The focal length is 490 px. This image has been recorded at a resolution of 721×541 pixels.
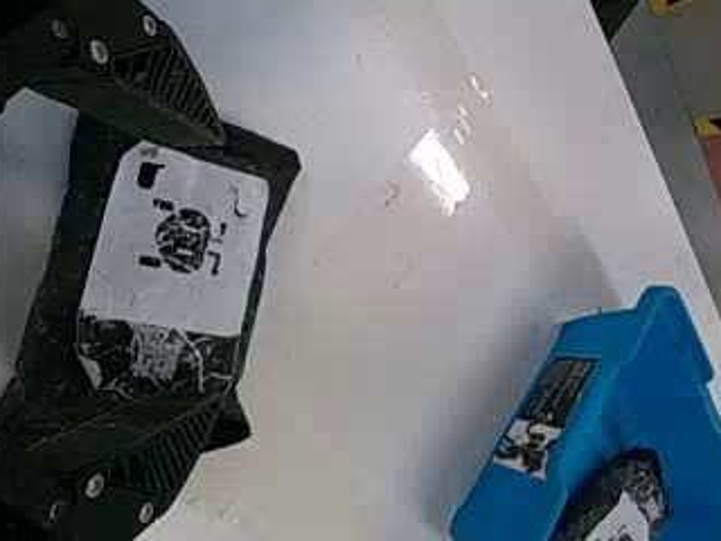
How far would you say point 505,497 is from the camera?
0.926 feet

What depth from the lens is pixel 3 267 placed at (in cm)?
18.0

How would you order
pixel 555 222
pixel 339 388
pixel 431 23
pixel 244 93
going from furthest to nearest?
pixel 555 222, pixel 431 23, pixel 339 388, pixel 244 93

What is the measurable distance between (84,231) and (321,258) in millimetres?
108

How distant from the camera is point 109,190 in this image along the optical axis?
17.6 centimetres

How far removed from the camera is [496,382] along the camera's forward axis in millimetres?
328

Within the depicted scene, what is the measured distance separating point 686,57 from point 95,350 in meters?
2.500

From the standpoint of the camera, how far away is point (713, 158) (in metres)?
2.255

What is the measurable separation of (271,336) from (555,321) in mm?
227

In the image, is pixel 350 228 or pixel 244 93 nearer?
pixel 244 93

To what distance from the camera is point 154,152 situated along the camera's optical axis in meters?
0.181

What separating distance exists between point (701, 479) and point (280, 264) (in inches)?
17.95

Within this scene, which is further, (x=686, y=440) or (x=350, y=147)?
(x=686, y=440)

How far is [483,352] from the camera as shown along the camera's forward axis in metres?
0.320

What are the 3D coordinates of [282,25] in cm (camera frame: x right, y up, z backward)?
(-3.7, 11.9, -23.9)

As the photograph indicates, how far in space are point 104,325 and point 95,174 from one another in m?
0.055

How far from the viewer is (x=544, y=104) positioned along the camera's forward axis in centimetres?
34.9

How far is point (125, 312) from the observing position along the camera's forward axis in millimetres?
177

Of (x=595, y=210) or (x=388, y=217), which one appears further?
(x=595, y=210)

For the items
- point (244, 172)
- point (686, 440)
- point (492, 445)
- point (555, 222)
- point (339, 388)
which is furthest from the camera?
point (686, 440)

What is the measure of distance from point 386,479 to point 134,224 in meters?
0.194

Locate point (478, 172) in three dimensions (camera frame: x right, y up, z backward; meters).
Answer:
(0.077, 0.064, -0.313)

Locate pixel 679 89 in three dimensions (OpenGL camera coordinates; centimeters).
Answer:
(141.3, 80.6, -204.7)
